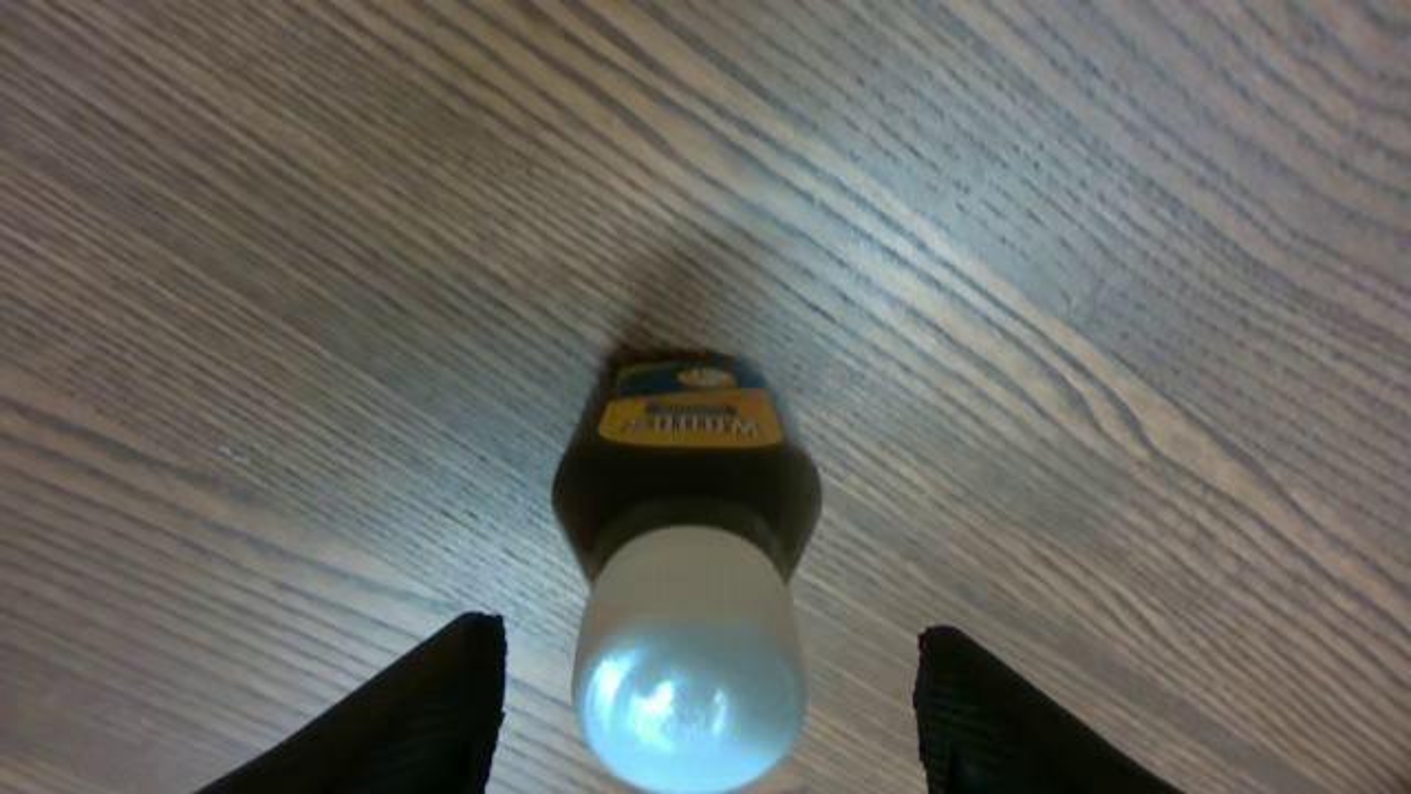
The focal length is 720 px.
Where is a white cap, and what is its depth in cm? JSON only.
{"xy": [688, 664], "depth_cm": 8.4}
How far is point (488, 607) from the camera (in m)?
0.209
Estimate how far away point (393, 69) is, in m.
0.165
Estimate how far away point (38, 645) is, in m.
0.209
